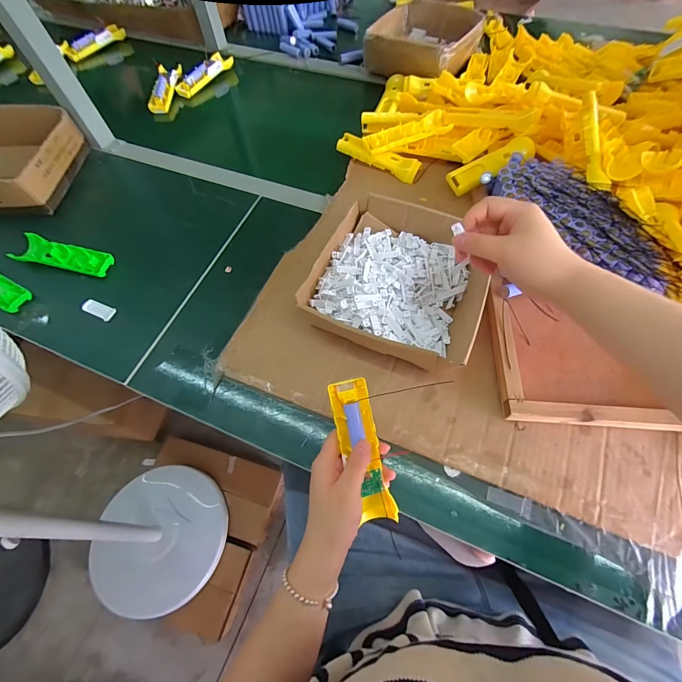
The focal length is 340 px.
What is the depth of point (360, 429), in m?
0.36
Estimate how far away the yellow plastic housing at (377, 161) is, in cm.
64.0
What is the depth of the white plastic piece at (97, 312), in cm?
52.9
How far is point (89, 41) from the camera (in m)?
0.91
